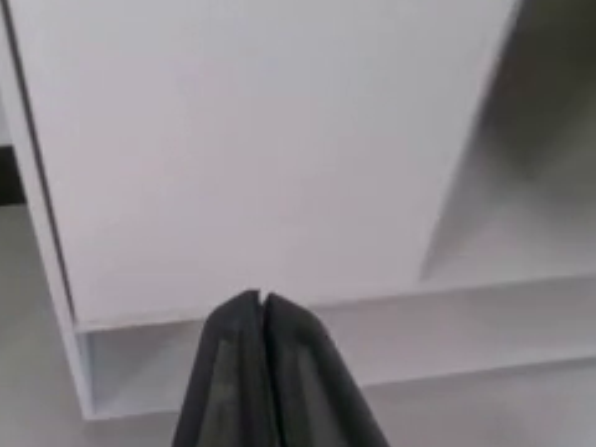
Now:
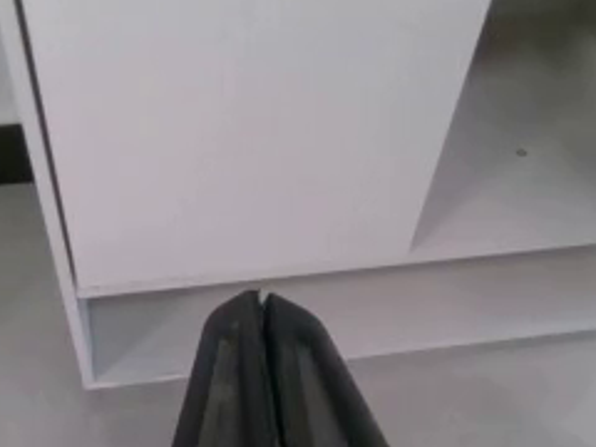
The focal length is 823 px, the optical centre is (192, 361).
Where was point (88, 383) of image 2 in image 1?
[87, 414]
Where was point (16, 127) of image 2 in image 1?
[9, 152]
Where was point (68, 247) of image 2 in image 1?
[64, 276]
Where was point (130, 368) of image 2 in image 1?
[130, 399]
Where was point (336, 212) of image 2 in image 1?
[343, 244]
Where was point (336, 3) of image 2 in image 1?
[346, 35]
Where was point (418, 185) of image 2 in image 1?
[428, 215]
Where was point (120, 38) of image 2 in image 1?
[120, 72]
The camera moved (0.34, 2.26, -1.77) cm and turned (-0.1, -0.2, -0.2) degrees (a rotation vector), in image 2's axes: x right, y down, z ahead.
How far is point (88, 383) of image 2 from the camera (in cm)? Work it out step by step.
Same point in image 1: (87, 414)
Lens distortion: small
Corrected for the turn = (87, 414) rotated by (0.1, 0.2, 0.2) degrees = (90, 412)
Shift in y = 412 − 383 = 29 px
Pixels from centre = 412 − 361 = 51 px
Depth = (focal length × move down − pixels from centre × move ahead) / shift = (823 × 2.26 − 51 × (-1.77)) / 29 = (1859.98 − (-90.27)) / 29 = 1950.25 / 29 = 67.2 cm
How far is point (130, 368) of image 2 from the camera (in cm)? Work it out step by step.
Same point in image 1: (130, 399)
Lens distortion: small
Corrected for the turn = (130, 399) rotated by (0.1, 0.2, 0.2) degrees = (133, 397)
Shift in y = 397 − 368 = 29 px
Pixels from centre = 397 − 361 = 36 px
Depth = (focal length × move down − pixels from centre × move ahead) / shift = (823 × 2.26 − 36 × (-1.77)) / 29 = (1859.98 − (-63.72)) / 29 = 1923.7 / 29 = 66.3 cm
